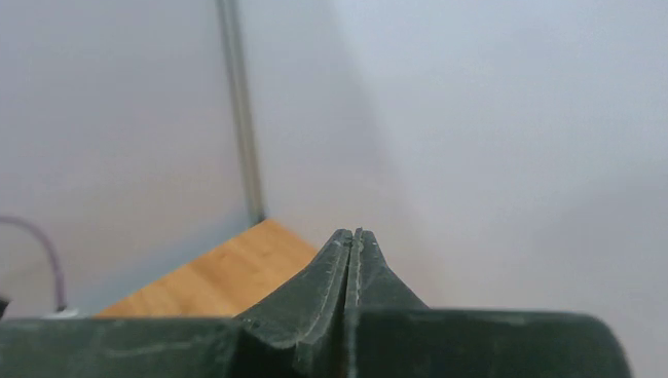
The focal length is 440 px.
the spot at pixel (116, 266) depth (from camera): 86.8 cm
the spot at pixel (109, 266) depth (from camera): 85.6 cm
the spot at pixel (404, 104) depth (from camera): 61.5 cm
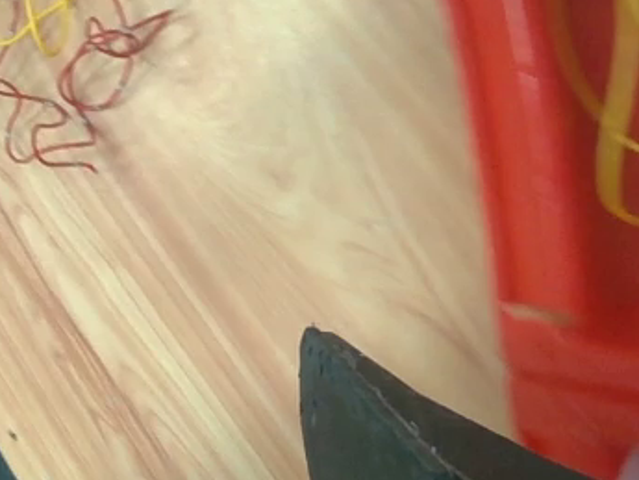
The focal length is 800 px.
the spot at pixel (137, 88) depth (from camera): 28.5 cm
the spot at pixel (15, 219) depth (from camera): 30.5 cm
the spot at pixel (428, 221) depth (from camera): 26.5 cm
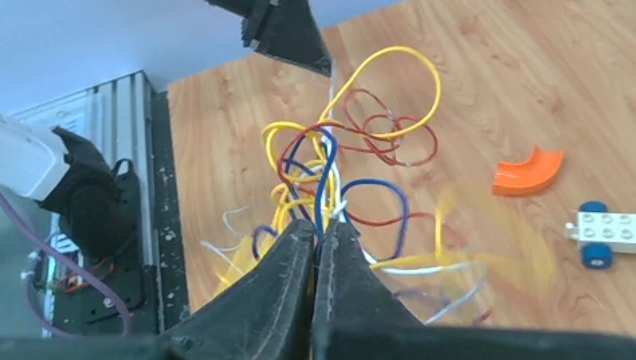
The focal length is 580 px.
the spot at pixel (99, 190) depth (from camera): 59.7 cm
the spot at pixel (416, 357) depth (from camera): 3.3 cm
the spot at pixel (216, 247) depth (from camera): 65.8 cm
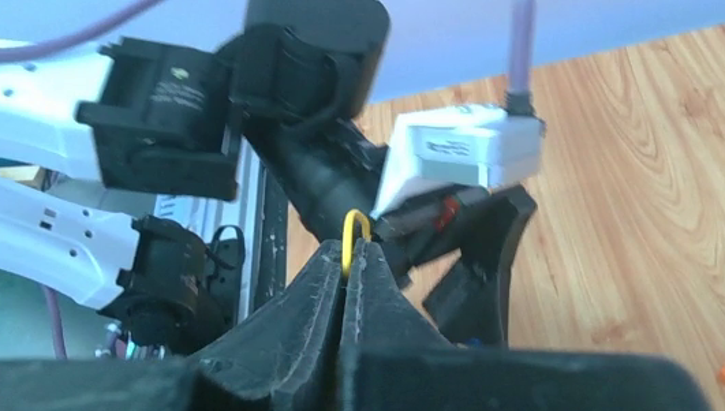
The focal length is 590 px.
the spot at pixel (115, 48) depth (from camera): 31.3 cm
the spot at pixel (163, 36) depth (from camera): 66.5 cm
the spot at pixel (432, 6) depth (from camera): 64.1 cm
